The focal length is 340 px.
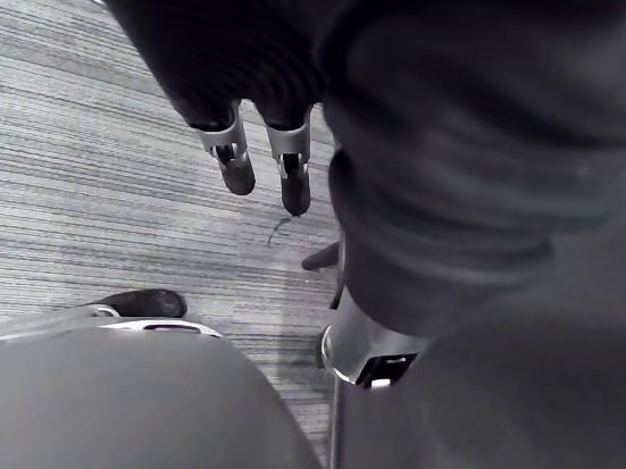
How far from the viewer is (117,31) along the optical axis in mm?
574

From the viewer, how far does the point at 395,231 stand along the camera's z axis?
71mm

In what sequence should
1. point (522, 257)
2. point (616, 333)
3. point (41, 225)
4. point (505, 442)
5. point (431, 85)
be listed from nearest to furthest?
point (431, 85) < point (522, 257) < point (616, 333) < point (505, 442) < point (41, 225)

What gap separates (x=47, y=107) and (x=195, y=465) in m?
0.588

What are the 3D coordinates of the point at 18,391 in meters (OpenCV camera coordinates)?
(-0.095, 0.051, 0.115)

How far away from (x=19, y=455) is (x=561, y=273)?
222 mm

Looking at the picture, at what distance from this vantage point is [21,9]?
0.527 m

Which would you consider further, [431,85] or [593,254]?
[593,254]

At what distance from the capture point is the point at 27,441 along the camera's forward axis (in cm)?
9.5

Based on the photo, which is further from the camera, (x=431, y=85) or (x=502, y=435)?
(x=502, y=435)

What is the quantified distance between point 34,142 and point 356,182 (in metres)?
0.597

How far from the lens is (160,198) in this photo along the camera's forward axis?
1.831 feet

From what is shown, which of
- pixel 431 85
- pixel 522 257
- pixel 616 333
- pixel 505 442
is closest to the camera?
pixel 431 85

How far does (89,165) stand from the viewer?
20.78 inches

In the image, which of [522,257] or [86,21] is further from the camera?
[86,21]

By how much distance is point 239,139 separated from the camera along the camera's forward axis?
14.0cm

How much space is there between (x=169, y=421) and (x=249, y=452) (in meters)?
0.040

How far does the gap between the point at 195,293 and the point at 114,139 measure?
0.261 metres

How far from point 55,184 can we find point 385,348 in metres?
0.566

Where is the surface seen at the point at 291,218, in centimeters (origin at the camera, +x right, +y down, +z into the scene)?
(-4.0, -2.8, 63.5)

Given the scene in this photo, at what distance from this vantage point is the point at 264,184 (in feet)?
2.053

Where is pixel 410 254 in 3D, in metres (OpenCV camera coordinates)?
(0.021, 0.005, 0.073)

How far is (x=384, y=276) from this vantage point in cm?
8.1
